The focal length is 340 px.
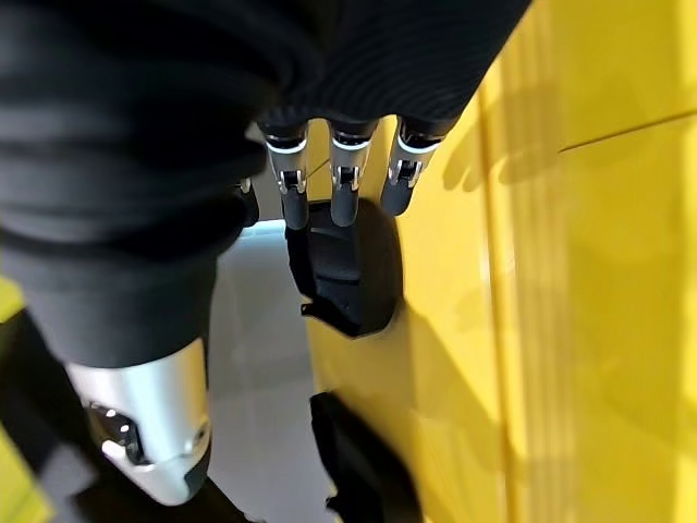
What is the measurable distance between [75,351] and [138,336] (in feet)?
0.04

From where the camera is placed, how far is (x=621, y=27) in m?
0.17

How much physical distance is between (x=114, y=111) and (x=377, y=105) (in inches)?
2.13

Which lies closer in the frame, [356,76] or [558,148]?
[356,76]

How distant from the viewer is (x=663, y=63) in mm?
155

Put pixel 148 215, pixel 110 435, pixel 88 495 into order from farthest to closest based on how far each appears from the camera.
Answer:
pixel 88 495 > pixel 110 435 > pixel 148 215

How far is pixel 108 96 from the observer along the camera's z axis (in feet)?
0.13

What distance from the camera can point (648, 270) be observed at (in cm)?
17.9

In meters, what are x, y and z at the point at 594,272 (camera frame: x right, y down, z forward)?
(0.155, -0.003, 0.203)

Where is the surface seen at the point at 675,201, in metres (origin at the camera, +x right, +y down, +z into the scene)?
(0.164, -0.037, 0.163)

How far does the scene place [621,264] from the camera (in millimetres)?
190

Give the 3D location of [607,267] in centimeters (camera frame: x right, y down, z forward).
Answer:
(15.7, -0.6, 19.6)

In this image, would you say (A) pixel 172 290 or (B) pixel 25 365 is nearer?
(A) pixel 172 290

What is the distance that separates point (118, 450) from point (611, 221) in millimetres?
242

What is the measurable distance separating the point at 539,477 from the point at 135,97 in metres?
0.32

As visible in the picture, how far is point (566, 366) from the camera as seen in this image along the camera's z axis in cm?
23.3

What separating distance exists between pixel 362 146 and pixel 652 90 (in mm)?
144

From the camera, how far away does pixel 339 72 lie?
0.07m

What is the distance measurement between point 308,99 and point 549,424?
0.27m

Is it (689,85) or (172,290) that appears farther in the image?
(689,85)

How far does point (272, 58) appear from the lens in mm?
51

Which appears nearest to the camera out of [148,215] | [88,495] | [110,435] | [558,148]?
[148,215]

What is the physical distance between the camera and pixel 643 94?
0.17 m
